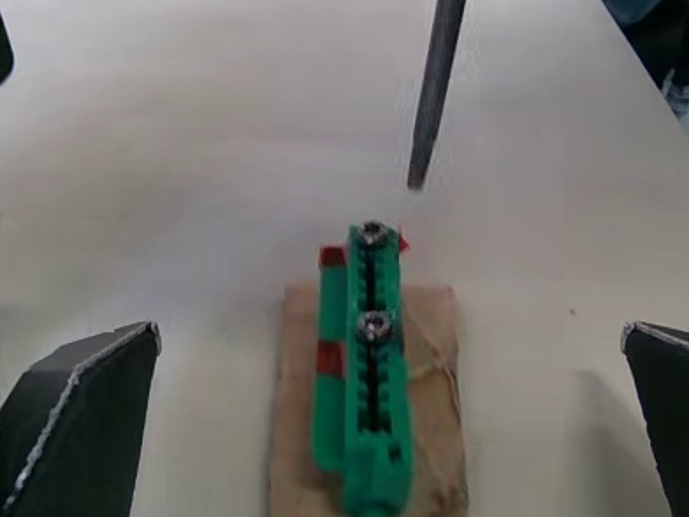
Seen from the camera, the spot at pixel x=667, y=470 lies at a depth of 9 centimeters.
The distance from the camera to the spot at pixel x=327, y=206 is 14 centimeters.
As far as I can tell, the spot at pixel x=0, y=51 is 8 centimeters from the camera.
